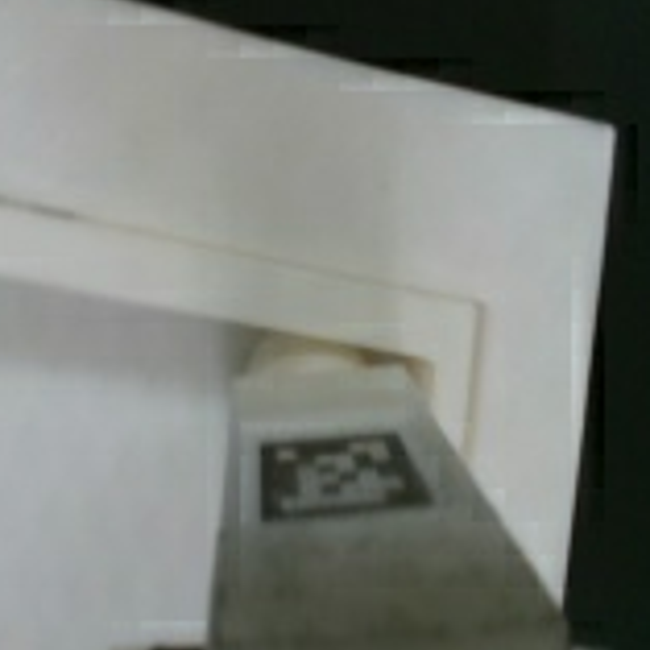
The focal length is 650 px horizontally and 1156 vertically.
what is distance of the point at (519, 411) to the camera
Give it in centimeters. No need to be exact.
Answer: Approximately 12 cm
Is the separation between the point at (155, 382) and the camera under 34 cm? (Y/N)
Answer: Y
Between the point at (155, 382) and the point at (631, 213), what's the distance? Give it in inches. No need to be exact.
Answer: Approximately 4 in
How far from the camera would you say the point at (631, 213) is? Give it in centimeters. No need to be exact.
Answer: Approximately 15 cm
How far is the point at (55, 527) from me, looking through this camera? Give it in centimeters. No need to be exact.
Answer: Approximately 14 cm
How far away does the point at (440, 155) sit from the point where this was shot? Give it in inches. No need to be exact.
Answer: Approximately 4 in
